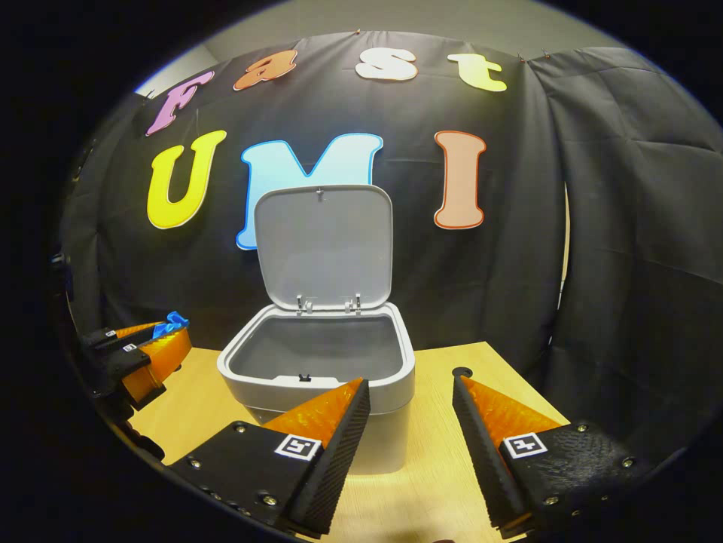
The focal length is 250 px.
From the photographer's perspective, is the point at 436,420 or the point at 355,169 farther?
the point at 355,169

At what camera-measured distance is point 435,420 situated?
1.239 ft

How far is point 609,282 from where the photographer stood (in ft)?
1.209

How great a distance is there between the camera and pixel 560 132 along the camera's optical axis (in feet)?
1.379

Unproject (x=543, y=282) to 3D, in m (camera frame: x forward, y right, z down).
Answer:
(0.565, 0.538, 0.034)

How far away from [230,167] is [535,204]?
854 mm

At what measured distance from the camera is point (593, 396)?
35.5 centimetres

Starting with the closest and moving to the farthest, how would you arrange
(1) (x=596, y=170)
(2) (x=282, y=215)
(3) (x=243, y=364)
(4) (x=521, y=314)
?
(3) (x=243, y=364) < (2) (x=282, y=215) < (1) (x=596, y=170) < (4) (x=521, y=314)

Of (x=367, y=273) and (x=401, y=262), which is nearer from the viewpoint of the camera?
(x=367, y=273)

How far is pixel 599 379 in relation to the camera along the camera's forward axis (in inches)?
14.03

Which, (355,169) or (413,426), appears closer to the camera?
(413,426)

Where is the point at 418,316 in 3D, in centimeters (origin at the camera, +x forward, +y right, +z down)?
(63.3, 15.4, 14.0)

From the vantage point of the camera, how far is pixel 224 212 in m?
0.530

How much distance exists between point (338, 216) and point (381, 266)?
9.6cm

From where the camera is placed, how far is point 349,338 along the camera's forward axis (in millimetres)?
369

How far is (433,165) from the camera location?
1.715ft

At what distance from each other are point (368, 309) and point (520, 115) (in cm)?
80.2

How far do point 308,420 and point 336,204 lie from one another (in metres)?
0.270

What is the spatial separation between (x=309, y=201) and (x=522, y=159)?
633 mm

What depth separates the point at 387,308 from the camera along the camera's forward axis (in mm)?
342

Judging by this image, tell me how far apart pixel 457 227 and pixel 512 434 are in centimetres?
57.8

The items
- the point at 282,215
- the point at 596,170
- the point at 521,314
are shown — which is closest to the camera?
the point at 282,215

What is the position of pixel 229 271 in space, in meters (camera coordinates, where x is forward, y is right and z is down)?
(0.566, -0.353, -0.004)
